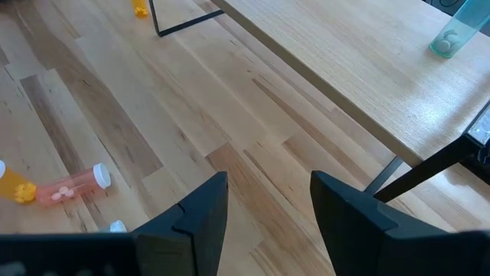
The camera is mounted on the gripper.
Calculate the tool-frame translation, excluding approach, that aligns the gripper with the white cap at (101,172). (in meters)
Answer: Left 0.166 meters and down 0.068 meters
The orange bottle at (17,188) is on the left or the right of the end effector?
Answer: Left
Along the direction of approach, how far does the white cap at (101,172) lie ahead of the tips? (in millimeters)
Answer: Approximately 131 millimeters
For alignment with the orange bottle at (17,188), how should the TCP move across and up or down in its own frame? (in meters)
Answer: Left 0.239 meters and down 0.075 meters
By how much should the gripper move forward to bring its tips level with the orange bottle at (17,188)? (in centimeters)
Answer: Approximately 11.2 centimeters
